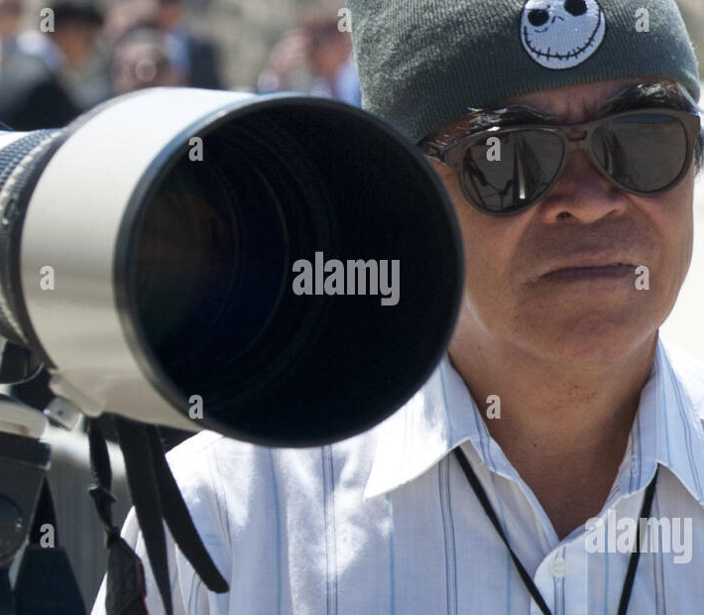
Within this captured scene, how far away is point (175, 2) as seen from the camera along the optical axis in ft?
39.5

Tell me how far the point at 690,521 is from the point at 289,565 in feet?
1.52

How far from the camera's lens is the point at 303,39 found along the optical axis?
395 inches

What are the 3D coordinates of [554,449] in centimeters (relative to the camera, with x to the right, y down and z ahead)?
(24, 17, 231)

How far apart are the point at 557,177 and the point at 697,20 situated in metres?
57.4

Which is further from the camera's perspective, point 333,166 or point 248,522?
point 248,522

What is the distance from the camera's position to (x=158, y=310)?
5.31 feet

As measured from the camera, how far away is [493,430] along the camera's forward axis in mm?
2312

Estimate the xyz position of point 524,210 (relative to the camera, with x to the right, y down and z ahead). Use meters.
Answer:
(0.20, -0.11, 2.28)

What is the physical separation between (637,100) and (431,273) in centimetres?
69

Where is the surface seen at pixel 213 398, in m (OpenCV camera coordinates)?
(-0.12, 0.08, 1.62)

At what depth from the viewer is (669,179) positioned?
2280 millimetres

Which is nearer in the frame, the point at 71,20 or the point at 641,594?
the point at 641,594

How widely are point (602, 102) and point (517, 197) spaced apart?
15 cm

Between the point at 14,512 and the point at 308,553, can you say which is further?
the point at 308,553

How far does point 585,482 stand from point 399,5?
25.0 inches

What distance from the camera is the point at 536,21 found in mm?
2269

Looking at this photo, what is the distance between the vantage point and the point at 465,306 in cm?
235

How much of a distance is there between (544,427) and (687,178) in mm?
343

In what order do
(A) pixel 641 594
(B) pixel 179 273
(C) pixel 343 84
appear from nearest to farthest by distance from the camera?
(B) pixel 179 273, (A) pixel 641 594, (C) pixel 343 84

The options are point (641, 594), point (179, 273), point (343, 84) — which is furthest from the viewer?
point (343, 84)

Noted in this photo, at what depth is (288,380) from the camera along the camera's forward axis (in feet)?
5.55

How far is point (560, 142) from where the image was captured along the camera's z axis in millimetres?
2264
